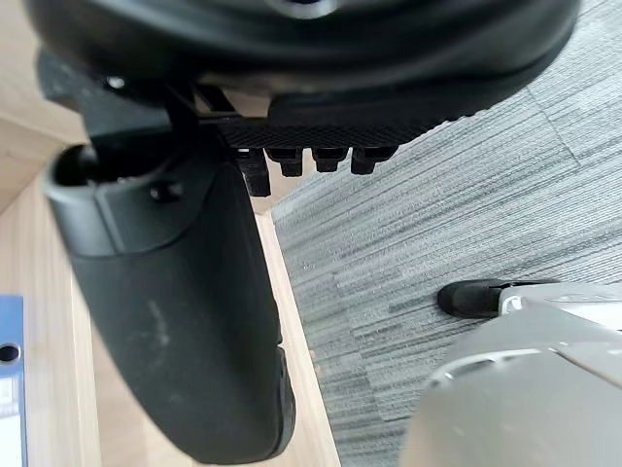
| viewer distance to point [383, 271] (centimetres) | 60.2 |
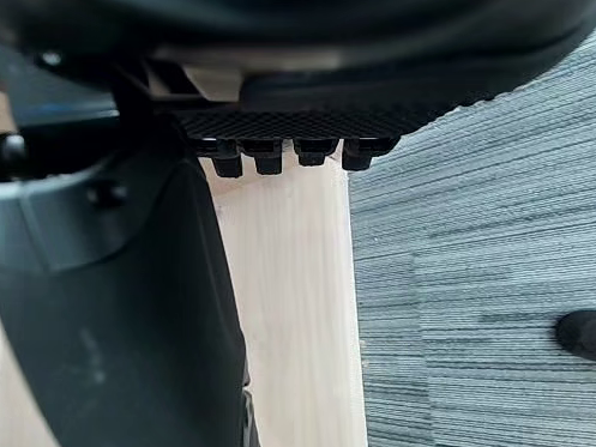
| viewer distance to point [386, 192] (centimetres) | 66.7 |
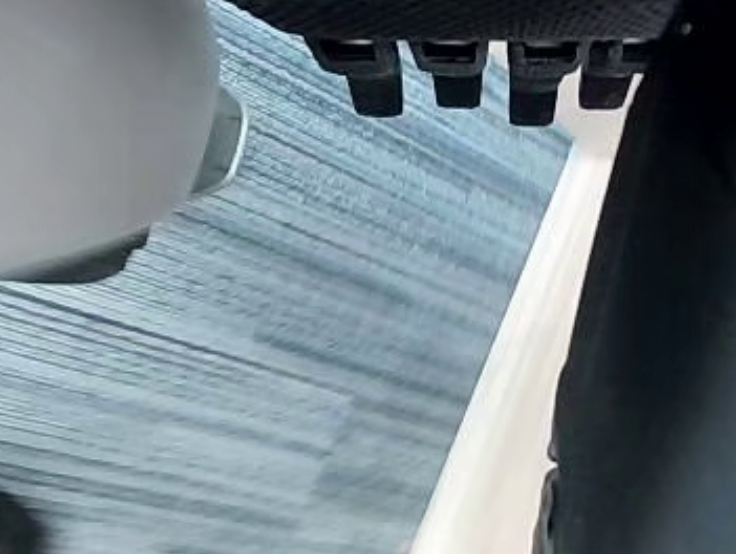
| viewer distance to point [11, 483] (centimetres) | 52.8 |
